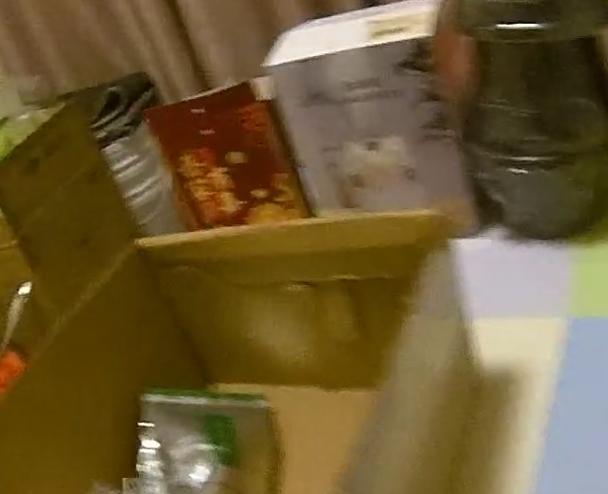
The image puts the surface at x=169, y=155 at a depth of 61.5 centimeters.
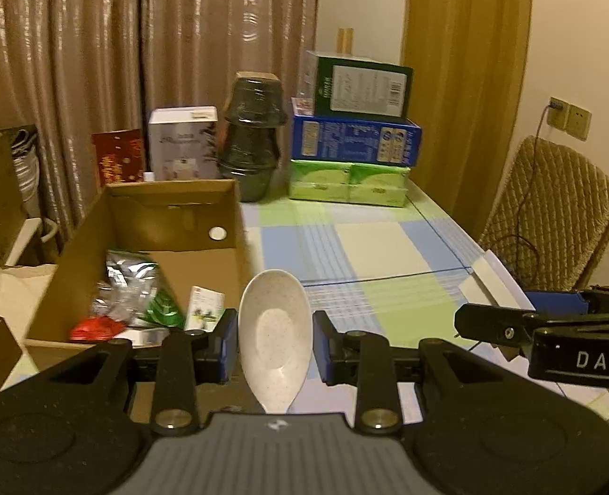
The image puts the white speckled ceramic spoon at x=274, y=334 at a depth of 15.5 centimeters.
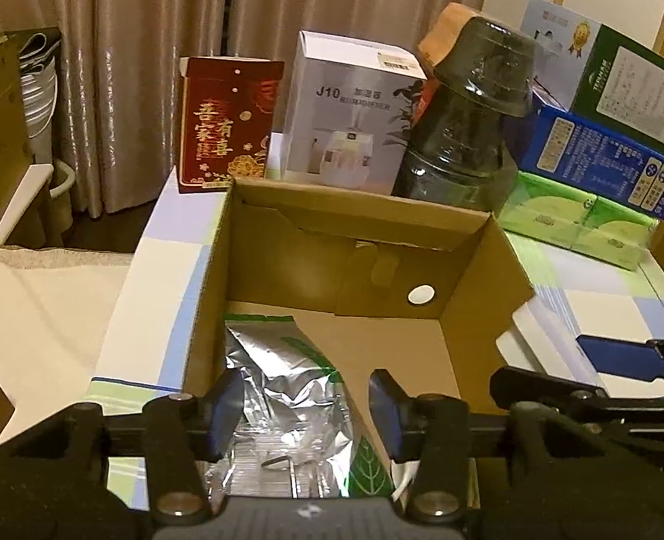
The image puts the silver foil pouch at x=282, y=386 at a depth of 29.0 centimeters.
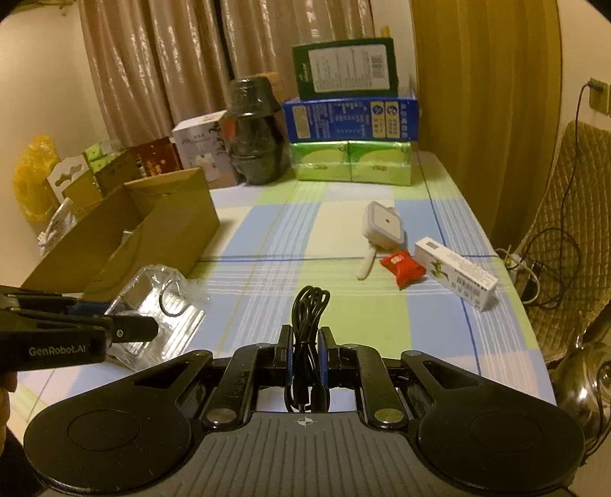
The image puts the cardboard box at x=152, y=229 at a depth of 35.0 centimeters.
